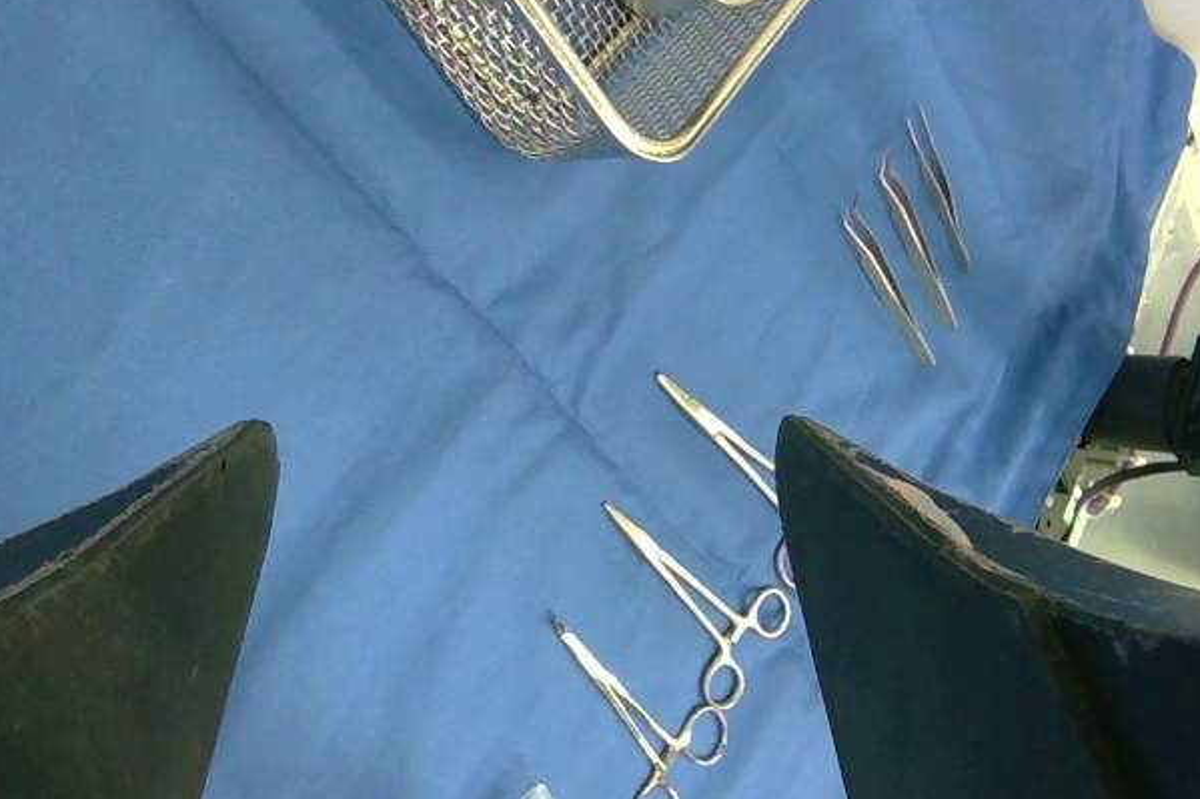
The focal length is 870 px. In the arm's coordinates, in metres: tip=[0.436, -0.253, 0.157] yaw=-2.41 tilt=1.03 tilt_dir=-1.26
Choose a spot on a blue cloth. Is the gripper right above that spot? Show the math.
Blue cloth: pixel (103, 205)
Spot straight below the gripper: (271, 396)
Gap right in the image ≈ -0.047 m
Gap up in the image ≈ 0.054 m
Image right, in the arm's axes = (cos(yaw), sin(yaw)) = (cos(-2.41), sin(-2.41)) = (-0.744, -0.668)
Image up, in the arm's axes = (-sin(yaw), cos(yaw)) = (0.668, -0.744)
Move = gap right × image right + gap up × image up = -0.047 × (-0.744, -0.668) + 0.054 × (0.668, -0.744) = (0.071, -0.009) m
Goal = tip + move = (0.436, -0.253) + (0.071, -0.009) = (0.507, -0.262) m
Distance to move = √(0.071² + (-0.009)²) = 0.072 m
Lined up (within 0.02 m)? 0.072 ≥ 0.02, so no
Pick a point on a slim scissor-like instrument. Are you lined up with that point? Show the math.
Slim scissor-like instrument: pixel (764, 619)
Spot straight below the gripper: (271, 396)
Gap right in the image ≈ 0.230 m
Gap up in the image ≈ -0.114 m
Image right, in the arm's axes = (cos(yaw), sin(yaw)) = (cos(-2.41), sin(-2.41)) = (-0.744, -0.668)
Image up, in the arm's axes = (-sin(yaw), cos(yaw)) = (0.668, -0.744)
Move = gap right × image right + gap up × image up = 0.230 × (-0.744, -0.668) + (-0.114) × (0.668, -0.744) = (-0.247, -0.069) m
Goal = tip + move = (0.436, -0.253) + (-0.247, -0.069) = (0.189, -0.322) m
Distance to move = √((-0.247)² + (-0.069)²) = 0.256 m
Lined up (within 0.02 m)? 0.256 ≥ 0.02, so no
